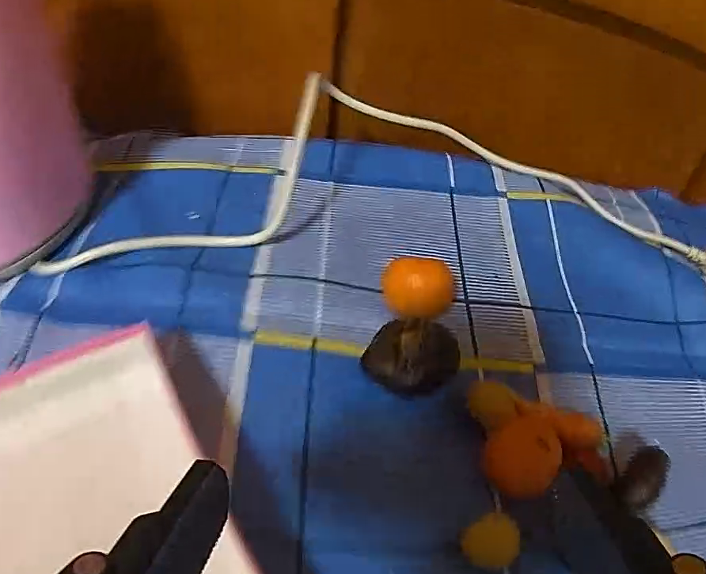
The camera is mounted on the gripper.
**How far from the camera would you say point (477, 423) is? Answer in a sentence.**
The depth is 24.6 centimeters.

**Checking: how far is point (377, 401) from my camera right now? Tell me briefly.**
Somewhere near 24.8 centimeters.

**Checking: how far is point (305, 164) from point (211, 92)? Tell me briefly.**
11.7 centimeters or so.

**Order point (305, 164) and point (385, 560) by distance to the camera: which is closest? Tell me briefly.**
Point (385, 560), I think.

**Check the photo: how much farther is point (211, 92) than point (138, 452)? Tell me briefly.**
About 18.7 centimeters further away.

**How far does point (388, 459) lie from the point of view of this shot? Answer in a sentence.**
I'd say 22.7 centimeters.

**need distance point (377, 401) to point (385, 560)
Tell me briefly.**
About 8.4 centimeters apart.

